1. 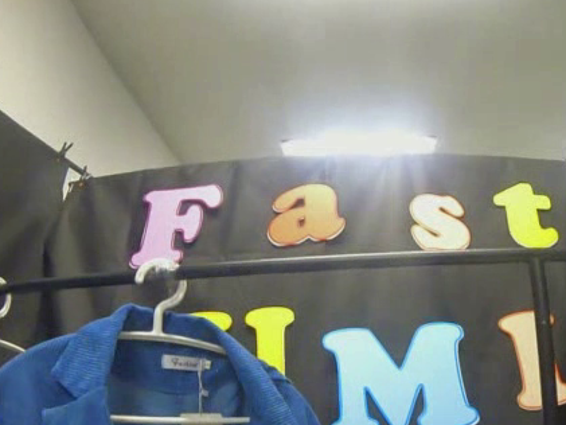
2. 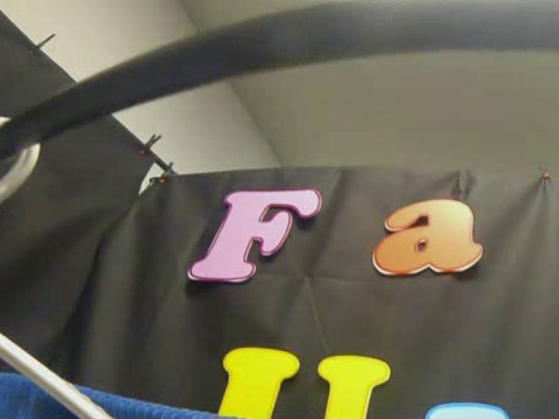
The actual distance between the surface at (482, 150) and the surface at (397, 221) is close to 1.6 m.
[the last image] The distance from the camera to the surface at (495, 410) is 0.5 m.
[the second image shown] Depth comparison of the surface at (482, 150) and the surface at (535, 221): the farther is the surface at (482, 150).
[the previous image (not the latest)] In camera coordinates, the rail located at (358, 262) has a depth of 0.5 m.
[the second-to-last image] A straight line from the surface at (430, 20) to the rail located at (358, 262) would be 2.1 m long.
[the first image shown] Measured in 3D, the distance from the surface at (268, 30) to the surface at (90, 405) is 2.3 m.
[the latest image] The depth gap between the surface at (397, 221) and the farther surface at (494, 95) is 1.0 m.
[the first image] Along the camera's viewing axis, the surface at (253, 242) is 1.3 m out.
